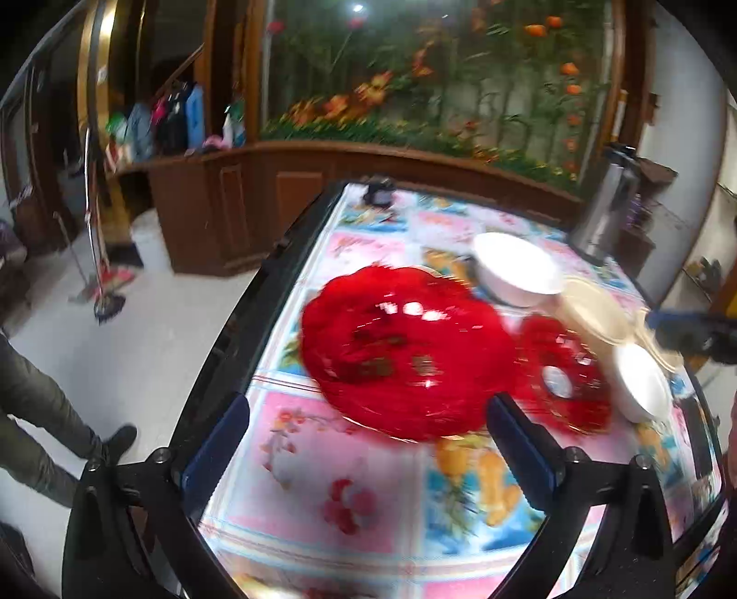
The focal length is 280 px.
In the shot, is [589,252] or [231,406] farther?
[589,252]

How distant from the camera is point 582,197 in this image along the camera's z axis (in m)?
1.154

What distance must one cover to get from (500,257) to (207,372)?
43.3cm

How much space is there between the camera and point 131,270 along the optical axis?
58.88 inches

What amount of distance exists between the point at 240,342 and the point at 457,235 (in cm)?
41.8

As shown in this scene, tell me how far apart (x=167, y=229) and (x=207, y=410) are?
1.561 m

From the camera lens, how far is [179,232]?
129.1 centimetres

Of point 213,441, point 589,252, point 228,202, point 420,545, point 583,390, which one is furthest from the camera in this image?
point 228,202

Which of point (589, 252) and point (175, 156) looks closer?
point (589, 252)

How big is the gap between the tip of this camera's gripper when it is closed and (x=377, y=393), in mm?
122

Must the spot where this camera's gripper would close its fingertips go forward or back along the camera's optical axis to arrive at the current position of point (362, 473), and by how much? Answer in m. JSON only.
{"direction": "forward", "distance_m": 0.063}

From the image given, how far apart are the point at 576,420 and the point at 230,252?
1625 mm

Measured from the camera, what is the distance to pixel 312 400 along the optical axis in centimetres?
23.9

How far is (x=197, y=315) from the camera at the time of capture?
4.206 feet

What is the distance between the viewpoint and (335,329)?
29.1 cm

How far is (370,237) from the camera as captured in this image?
1.512 ft

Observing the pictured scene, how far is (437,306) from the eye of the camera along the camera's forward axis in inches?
11.70

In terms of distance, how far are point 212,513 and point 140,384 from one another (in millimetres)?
1217

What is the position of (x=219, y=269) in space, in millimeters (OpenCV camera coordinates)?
(-854, -234, 1457)

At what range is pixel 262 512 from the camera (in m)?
0.159

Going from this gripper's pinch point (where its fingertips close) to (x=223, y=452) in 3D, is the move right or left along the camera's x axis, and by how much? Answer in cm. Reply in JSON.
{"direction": "left", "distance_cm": 5.1}

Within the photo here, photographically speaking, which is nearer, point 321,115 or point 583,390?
point 583,390

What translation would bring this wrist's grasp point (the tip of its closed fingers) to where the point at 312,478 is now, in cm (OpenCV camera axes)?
(-4.2, 9.4, 5.6)

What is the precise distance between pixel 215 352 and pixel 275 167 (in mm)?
1234

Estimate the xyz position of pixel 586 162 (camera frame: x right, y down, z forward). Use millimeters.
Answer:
(1205, -817, 1048)

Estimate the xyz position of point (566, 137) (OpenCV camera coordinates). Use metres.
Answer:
(1.058, -0.920, 1.011)

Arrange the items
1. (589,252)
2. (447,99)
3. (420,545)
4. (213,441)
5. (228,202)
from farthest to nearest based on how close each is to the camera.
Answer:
(228,202)
(447,99)
(589,252)
(420,545)
(213,441)
